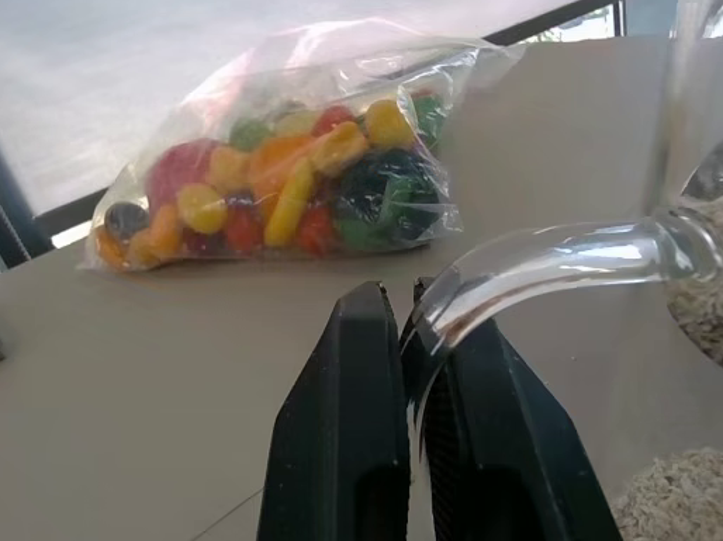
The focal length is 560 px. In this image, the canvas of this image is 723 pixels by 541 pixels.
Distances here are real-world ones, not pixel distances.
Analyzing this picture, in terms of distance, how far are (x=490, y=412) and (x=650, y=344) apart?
0.14 metres

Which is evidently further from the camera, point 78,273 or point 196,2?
point 196,2

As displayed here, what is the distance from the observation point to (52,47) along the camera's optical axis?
59.3 cm

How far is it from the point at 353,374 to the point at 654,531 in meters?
0.10

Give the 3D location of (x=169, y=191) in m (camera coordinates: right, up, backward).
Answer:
(-0.121, 0.050, -0.345)

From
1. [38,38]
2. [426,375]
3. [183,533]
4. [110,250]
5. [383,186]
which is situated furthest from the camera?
[38,38]

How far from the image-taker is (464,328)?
0.07 m

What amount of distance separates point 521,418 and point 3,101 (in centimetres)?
68.9

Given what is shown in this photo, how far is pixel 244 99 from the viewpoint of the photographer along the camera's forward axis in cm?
42.0

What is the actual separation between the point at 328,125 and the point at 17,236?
473mm

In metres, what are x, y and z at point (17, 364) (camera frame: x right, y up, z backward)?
(-0.194, -0.053, -0.306)

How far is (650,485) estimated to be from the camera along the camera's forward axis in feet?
0.45

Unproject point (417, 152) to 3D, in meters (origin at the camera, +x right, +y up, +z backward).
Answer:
(0.030, 0.064, -0.302)

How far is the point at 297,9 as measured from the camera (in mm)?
742

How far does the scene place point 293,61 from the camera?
46.7 cm

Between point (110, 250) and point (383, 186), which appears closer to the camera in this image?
point (383, 186)

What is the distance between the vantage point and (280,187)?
31.1 cm

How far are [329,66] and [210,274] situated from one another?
19.6cm

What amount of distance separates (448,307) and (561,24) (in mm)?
1150

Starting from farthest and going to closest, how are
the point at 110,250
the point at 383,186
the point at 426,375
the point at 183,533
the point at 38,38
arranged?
1. the point at 38,38
2. the point at 110,250
3. the point at 383,186
4. the point at 183,533
5. the point at 426,375

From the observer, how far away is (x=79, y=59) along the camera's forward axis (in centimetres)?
61.1

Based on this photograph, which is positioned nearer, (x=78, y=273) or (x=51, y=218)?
(x=78, y=273)

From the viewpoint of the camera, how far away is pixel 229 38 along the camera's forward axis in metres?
0.70
